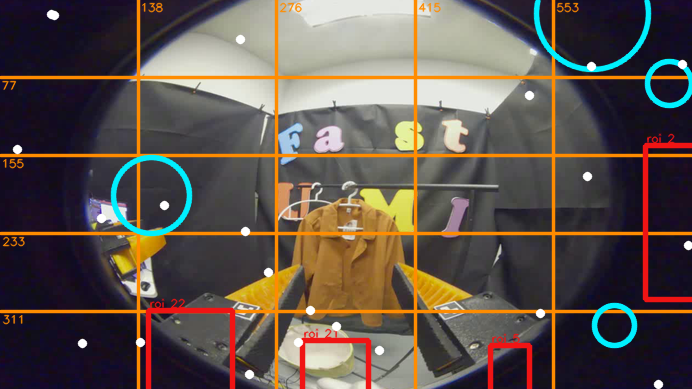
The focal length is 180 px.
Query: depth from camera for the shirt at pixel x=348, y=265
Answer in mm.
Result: 652 mm
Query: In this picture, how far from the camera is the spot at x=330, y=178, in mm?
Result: 1159 mm
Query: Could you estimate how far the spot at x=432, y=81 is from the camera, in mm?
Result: 1265 mm
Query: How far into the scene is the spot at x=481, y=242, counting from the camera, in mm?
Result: 869 mm
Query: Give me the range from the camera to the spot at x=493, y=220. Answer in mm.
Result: 848 mm
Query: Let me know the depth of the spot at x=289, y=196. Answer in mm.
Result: 1212 mm
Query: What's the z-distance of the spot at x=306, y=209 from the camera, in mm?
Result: 1144 mm
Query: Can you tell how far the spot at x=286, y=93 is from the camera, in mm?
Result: 1802 mm
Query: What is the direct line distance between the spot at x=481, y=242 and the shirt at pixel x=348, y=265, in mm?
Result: 917 mm
